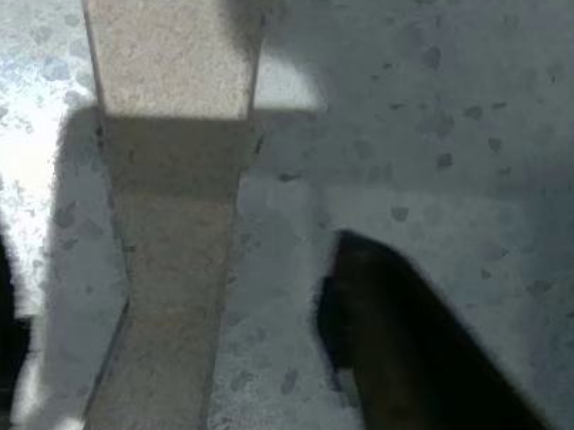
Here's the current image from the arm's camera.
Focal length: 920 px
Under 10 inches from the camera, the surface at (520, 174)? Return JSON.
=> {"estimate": true}
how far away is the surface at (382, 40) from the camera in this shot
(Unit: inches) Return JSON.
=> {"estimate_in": 5.4}
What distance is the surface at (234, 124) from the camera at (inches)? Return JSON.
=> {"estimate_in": 5.4}
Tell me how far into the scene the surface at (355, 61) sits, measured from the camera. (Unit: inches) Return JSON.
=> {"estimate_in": 5.4}
